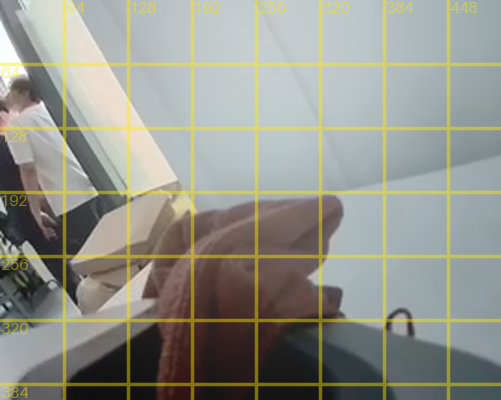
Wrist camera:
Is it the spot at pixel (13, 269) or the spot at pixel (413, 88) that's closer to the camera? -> The spot at pixel (413, 88)
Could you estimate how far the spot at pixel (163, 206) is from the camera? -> About 60.6 cm
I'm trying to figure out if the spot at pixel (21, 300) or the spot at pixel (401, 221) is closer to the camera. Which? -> The spot at pixel (401, 221)
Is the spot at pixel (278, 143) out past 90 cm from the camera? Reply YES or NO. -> NO
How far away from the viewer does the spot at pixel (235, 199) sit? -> About 62.4 cm
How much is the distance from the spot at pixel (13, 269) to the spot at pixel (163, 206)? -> About 302.7 cm
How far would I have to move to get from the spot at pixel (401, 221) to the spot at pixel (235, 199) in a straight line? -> About 39.0 cm
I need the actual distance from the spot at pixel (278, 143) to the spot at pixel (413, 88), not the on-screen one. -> About 24.1 cm
